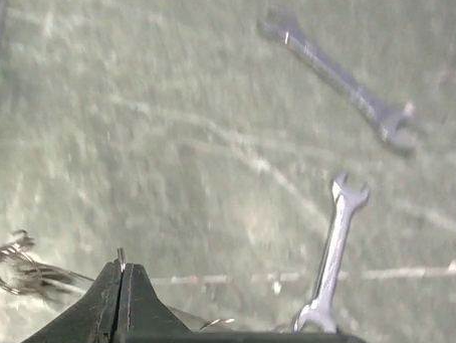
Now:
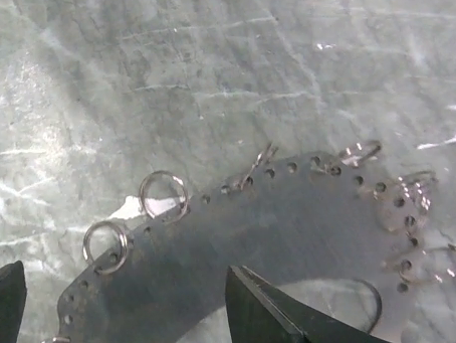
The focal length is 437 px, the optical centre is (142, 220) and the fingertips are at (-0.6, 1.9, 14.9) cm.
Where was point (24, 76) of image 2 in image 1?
[63, 207]
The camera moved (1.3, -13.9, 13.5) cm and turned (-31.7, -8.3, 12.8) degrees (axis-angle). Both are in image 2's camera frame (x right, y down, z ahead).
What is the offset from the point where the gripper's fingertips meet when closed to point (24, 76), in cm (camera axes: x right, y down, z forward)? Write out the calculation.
Match in image 1: (63, 207)
Lens distortion: small
Without the rotation = (63, 207) rotated by (31.7, 8.3, -12.8) degrees = (88, -48)
Disparity in y = -48 - 76 = -124 px
Pixels from centre = -48 - 220 = -268 px
Depth = (focal length * move down - pixels from centre * move ahead) / disparity = (437 * (-13.9) - (-268) * 13.5) / (-124) = (-6074.3 - (-3618)) / (-124) = -2456.3 / (-124) = 19.8 cm
Right of the camera = (x - centre x) * depth / focal length = (24 - 142) * 19.8 / 437 = -5.3 cm
Down from the camera = (y - centre y) * depth / focal length = (76 - 220) * 19.8 / 437 = -6.5 cm
Offset = (right, down, depth) - fingertips = (-5.3, -6.5, 19.8) - (-0.6, 1.9, 14.9) = (-4.7, -8.4, 4.9) cm
Between the fingers? no
